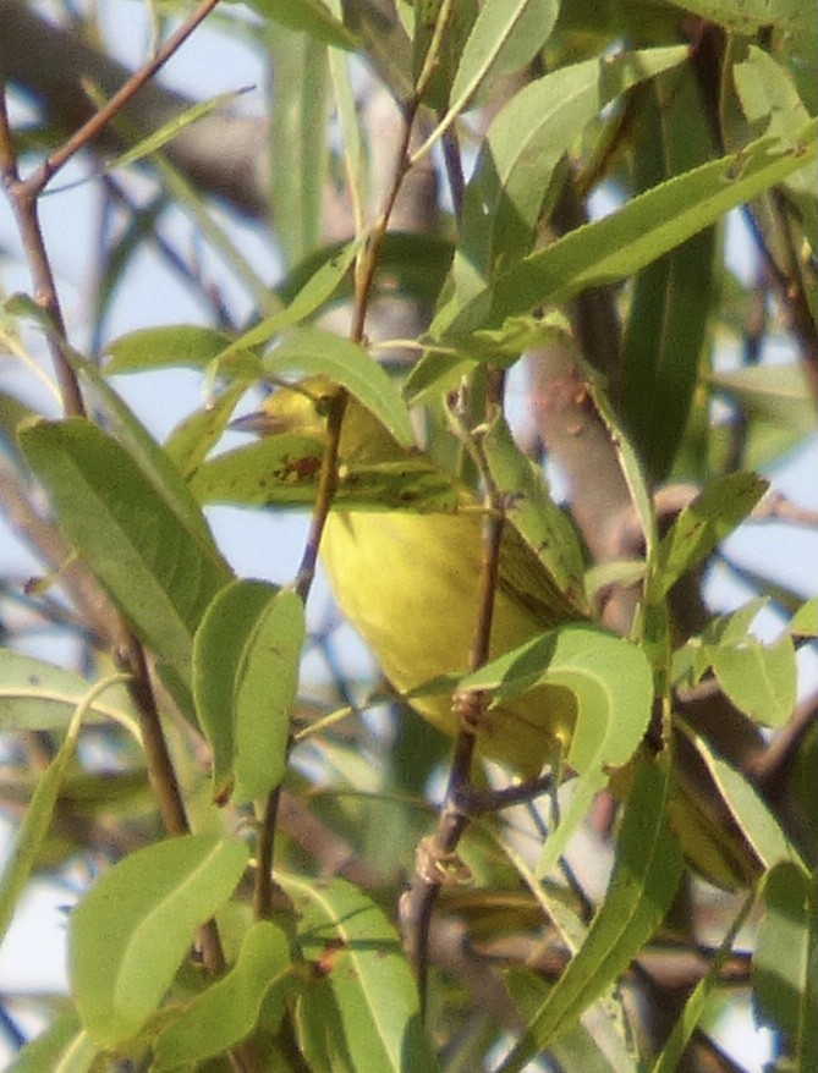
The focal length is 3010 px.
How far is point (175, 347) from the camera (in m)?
0.476
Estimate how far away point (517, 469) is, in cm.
52.4
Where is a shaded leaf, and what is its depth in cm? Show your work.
Pixel: (127, 533)
Edge pixels: (49, 423), (188, 672)
Size in the image = sqrt((188 - 49)^2 + (672 - 423)^2) = 285 px
Physical size: about 4.6 cm
Distance = focal length * physical size / size in the image = 3010 * 4.6 / 285 = 48.6 cm
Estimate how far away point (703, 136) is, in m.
0.684
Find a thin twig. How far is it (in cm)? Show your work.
Pixel: (327, 478)
Edge pixels: (259, 918), (412, 105)
Size in the image = sqrt((412 - 259)^2 + (918 - 105)^2) = 827 px
Physical size: about 13.4 cm
Distance = focal length * physical size / size in the image = 3010 * 13.4 / 827 = 48.8 cm
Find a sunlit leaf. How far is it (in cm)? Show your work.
Pixel: (597, 699)
Edge pixels: (558, 858), (570, 626)
Size in the image = sqrt((570 - 558)^2 + (858 - 626)^2) = 232 px
Physical size: about 3.8 cm
Distance = focal length * physical size / size in the image = 3010 * 3.8 / 232 = 49.3 cm
